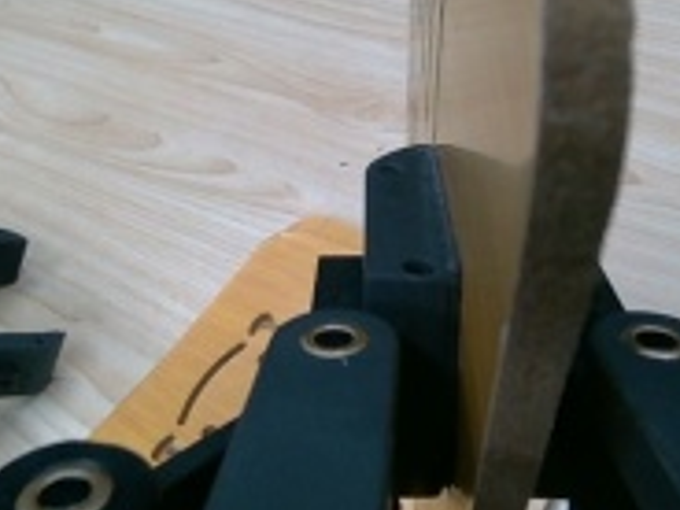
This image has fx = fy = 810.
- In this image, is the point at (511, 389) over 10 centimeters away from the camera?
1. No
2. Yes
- 1
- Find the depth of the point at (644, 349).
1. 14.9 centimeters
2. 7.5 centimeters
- 2
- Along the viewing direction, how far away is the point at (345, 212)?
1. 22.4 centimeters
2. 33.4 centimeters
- 2
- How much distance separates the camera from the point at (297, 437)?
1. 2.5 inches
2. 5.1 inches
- 1
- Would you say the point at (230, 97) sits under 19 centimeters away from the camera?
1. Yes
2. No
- 2
